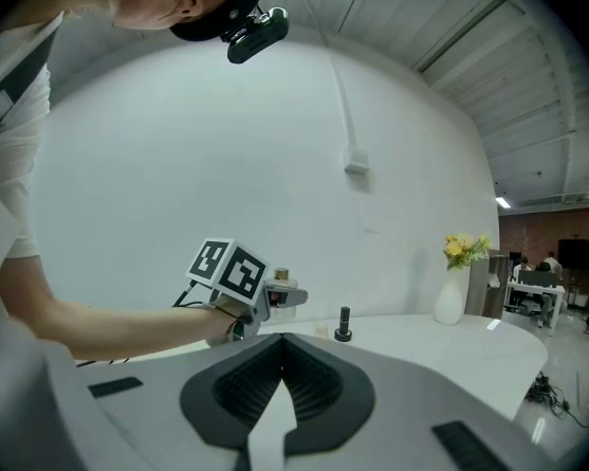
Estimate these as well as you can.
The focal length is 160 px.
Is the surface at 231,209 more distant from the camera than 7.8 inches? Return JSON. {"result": true}
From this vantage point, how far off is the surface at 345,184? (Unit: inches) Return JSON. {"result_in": 22.5}
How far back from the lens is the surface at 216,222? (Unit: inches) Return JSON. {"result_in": 18.2}
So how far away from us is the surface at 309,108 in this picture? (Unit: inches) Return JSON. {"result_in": 22.5}
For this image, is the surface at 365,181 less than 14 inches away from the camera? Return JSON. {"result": false}
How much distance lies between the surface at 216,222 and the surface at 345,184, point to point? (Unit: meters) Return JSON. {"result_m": 0.465}
